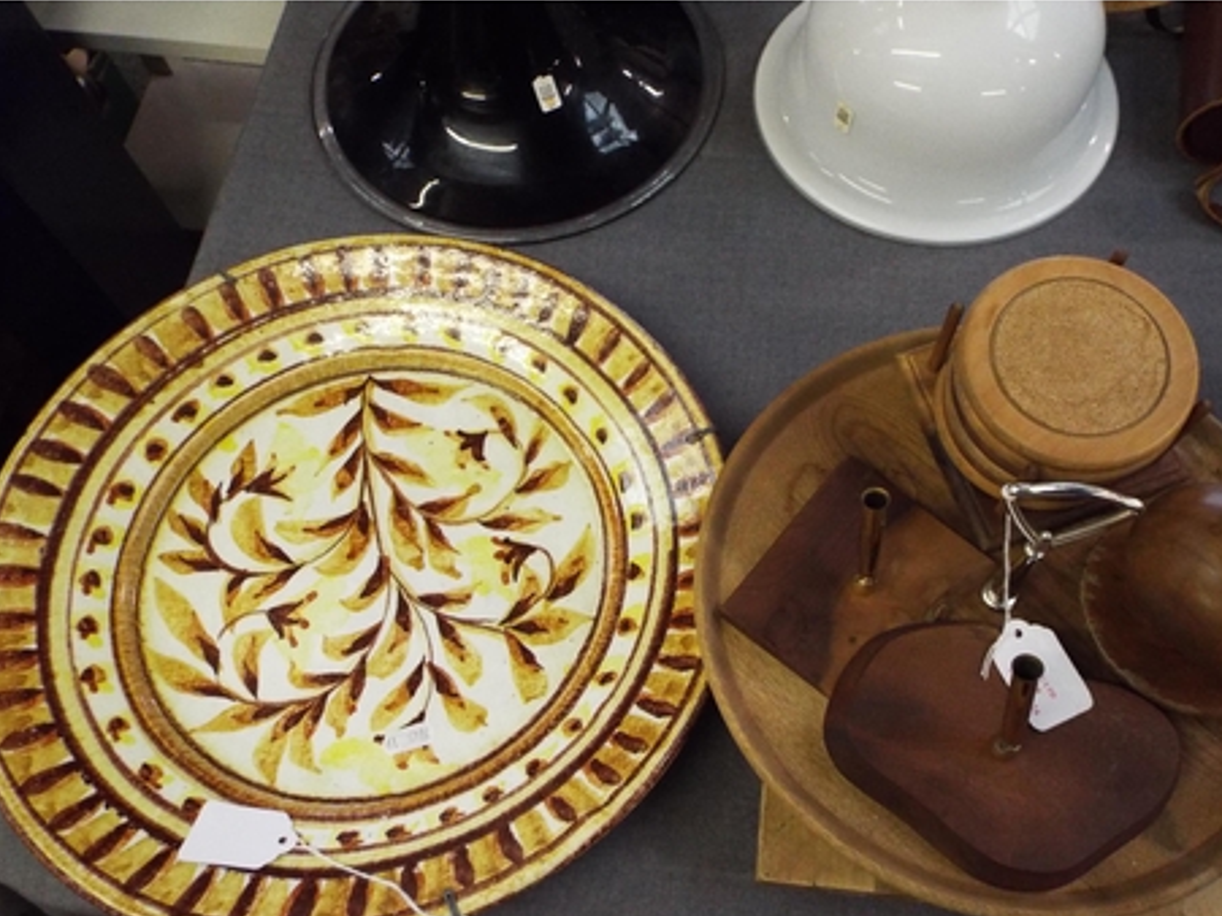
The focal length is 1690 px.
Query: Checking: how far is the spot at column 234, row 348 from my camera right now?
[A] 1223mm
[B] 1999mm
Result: [A] 1223mm
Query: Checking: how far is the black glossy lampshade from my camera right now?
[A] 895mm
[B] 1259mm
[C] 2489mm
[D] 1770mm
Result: [B] 1259mm
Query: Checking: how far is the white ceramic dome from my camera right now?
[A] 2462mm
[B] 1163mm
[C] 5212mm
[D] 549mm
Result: [B] 1163mm
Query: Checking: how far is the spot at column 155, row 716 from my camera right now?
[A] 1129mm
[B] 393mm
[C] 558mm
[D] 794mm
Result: [A] 1129mm
